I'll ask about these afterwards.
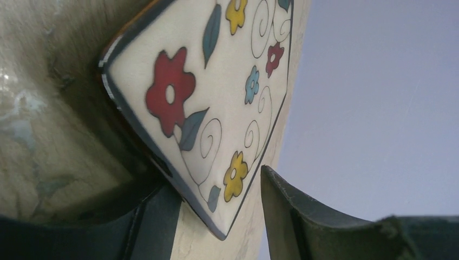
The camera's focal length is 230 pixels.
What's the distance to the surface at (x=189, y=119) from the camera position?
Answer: approximately 0.12 meters
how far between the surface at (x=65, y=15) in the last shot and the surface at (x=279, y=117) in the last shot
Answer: approximately 0.46 meters
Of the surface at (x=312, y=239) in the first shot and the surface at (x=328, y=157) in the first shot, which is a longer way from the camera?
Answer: the surface at (x=328, y=157) in the first shot
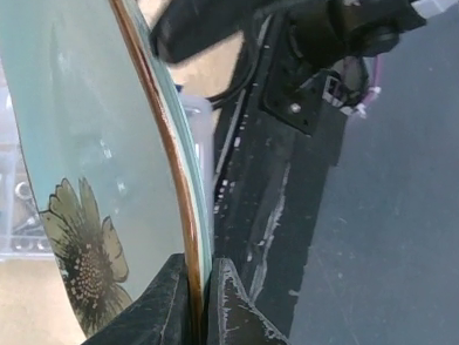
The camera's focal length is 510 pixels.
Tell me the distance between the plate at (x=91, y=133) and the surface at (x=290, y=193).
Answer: approximately 0.35 meters
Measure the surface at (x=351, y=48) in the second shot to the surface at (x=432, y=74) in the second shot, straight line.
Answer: approximately 0.27 meters
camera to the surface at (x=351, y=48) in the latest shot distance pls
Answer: approximately 0.47 meters
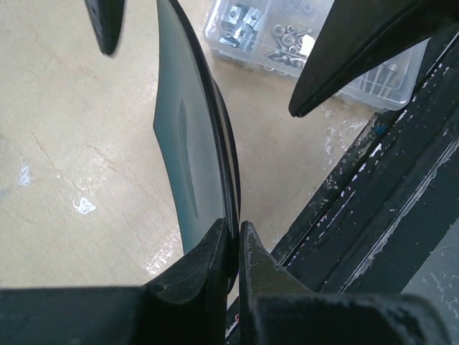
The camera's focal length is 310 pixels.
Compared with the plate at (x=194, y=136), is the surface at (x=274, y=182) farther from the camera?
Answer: yes
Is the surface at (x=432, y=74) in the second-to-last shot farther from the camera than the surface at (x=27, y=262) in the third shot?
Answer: yes
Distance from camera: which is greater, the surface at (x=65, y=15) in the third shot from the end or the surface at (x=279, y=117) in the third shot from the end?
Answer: the surface at (x=279, y=117) in the third shot from the end
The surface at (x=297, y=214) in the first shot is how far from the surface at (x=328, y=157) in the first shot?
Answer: approximately 0.53 meters
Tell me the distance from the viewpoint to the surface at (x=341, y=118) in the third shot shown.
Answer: approximately 0.32 meters
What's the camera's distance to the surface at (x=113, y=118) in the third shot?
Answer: approximately 0.33 meters
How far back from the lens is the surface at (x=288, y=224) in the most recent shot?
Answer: approximately 0.32 meters
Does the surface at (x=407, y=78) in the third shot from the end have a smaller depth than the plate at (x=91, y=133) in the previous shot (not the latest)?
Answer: no
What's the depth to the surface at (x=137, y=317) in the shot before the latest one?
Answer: approximately 0.10 meters
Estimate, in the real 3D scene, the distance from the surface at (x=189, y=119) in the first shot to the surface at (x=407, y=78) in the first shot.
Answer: approximately 0.51 meters
